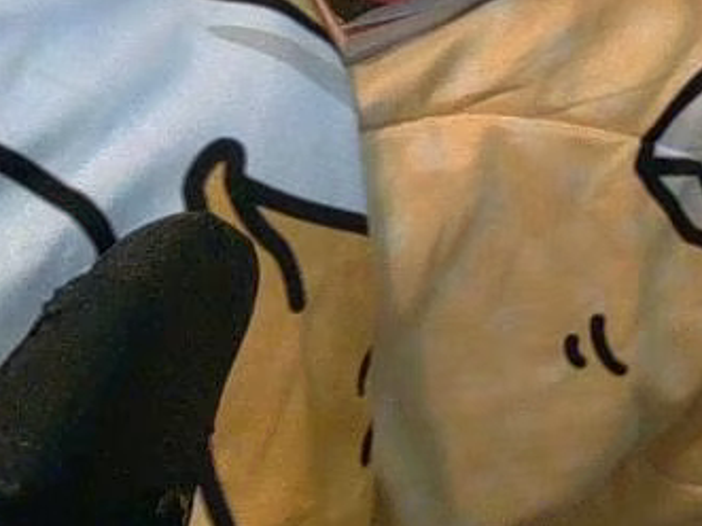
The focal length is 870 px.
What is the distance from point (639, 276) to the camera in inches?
11.05

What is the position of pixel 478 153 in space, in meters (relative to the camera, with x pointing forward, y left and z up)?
(0.257, -0.038, 0.033)

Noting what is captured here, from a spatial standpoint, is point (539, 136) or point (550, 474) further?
point (550, 474)

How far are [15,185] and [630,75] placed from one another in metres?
0.176

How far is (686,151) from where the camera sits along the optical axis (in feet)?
0.886

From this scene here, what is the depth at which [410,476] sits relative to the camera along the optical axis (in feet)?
1.017

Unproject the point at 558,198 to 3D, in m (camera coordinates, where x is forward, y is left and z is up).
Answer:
(0.265, -0.065, 0.020)

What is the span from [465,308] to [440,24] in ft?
0.293

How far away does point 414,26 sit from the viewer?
0.825 ft

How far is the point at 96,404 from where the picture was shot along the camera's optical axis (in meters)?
0.070

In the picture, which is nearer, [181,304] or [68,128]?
[181,304]

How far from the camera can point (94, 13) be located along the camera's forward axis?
0.222 meters

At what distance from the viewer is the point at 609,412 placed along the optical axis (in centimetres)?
30.2

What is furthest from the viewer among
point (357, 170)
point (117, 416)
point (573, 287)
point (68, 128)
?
point (573, 287)

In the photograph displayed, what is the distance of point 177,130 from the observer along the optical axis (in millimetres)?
217

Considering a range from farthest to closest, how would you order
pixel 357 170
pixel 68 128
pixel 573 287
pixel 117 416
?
pixel 573 287 > pixel 357 170 > pixel 68 128 > pixel 117 416

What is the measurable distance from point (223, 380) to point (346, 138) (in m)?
0.149

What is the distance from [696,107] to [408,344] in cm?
12.0

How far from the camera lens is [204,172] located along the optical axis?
0.219 metres

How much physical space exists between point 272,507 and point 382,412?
0.261 ft

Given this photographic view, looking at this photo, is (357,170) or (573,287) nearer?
(357,170)

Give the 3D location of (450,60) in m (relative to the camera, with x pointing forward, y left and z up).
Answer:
(0.250, -0.029, 0.059)

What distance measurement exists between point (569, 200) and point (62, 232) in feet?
0.485
